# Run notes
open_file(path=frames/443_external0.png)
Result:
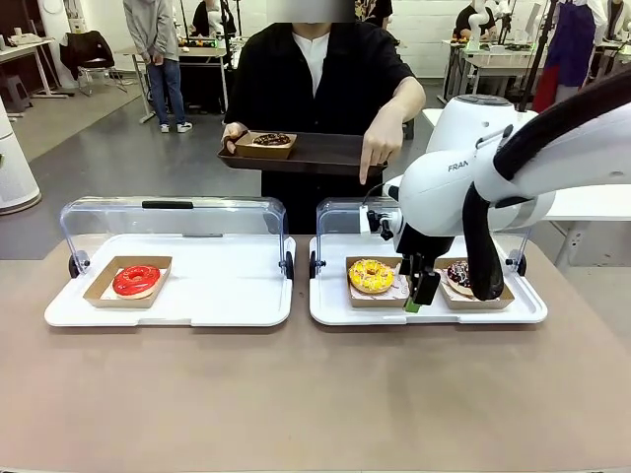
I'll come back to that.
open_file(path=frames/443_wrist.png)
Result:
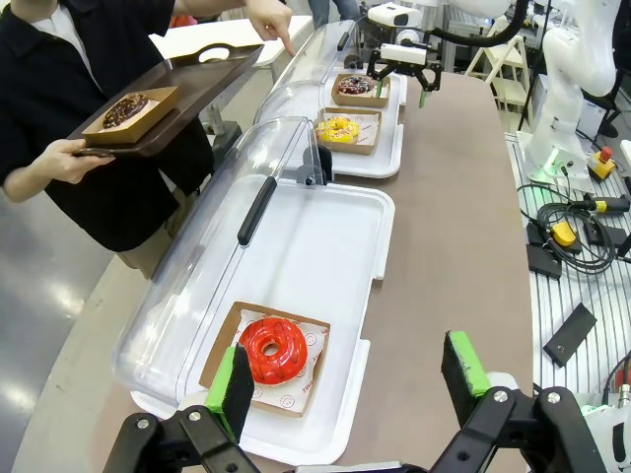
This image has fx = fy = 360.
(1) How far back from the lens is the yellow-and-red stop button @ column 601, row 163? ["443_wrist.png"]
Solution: 804 mm
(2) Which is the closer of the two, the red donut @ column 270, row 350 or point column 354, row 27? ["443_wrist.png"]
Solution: the red donut @ column 270, row 350
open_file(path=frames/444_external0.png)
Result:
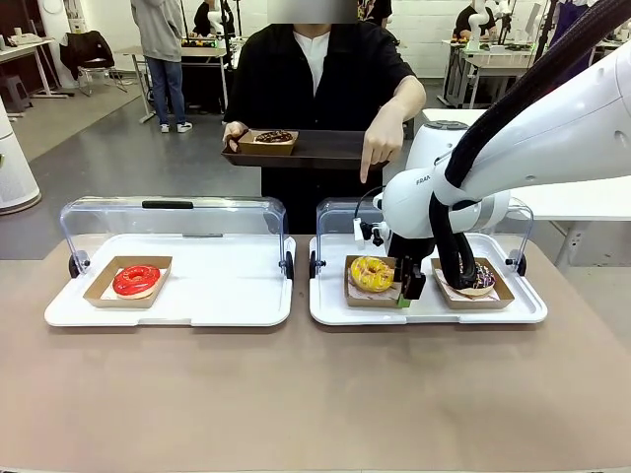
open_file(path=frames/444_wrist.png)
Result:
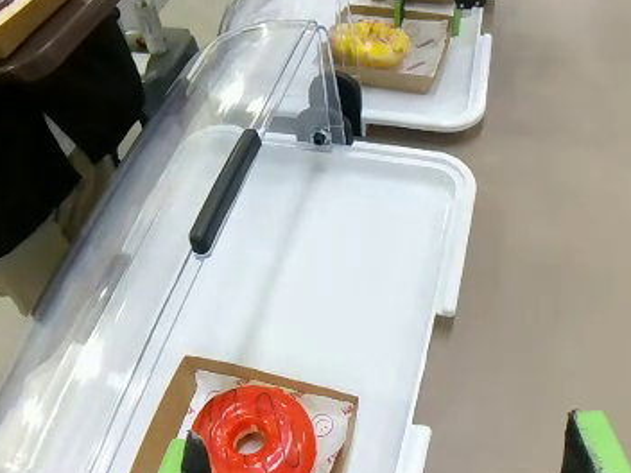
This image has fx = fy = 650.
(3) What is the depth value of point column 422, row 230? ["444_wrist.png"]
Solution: 588 mm
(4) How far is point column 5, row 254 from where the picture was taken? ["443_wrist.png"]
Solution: 1841 mm
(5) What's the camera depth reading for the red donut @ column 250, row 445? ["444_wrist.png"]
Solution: 453 mm
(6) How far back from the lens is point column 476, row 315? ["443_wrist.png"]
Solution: 486 mm
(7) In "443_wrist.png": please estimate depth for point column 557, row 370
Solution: 541 mm
